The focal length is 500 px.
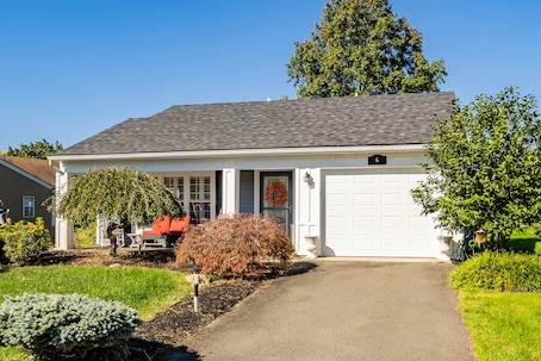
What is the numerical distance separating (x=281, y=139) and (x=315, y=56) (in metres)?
19.7

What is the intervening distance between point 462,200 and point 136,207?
724 cm

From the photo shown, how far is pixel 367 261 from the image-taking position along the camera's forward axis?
39.4 feet

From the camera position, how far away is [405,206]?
1265cm

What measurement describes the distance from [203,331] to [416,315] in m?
3.15

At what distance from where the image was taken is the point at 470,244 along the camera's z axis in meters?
11.7

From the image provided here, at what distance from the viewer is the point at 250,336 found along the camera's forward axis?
6605 mm

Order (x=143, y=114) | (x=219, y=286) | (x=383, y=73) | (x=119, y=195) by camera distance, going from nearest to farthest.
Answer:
(x=219, y=286) → (x=119, y=195) → (x=143, y=114) → (x=383, y=73)

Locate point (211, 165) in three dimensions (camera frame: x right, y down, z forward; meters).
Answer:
(-1.67, -0.44, 14.21)

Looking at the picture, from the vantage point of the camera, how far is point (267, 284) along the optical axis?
972cm

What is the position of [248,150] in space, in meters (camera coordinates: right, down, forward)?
(-0.59, -0.80, 13.49)

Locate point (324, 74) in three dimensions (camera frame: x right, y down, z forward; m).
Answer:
(3.43, -6.70, 31.65)

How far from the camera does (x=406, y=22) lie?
31.3m

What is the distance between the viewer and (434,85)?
29985mm

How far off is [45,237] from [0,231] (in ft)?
4.23

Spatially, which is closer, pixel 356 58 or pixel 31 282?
pixel 31 282

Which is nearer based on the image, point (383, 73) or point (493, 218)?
point (493, 218)

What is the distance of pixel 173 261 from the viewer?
41.8ft

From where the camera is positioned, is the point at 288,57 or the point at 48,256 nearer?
the point at 48,256

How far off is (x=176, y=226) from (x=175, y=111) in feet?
16.3

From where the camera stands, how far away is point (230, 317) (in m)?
7.52

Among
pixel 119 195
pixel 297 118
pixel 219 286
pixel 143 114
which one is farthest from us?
pixel 143 114

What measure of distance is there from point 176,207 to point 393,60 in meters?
22.4
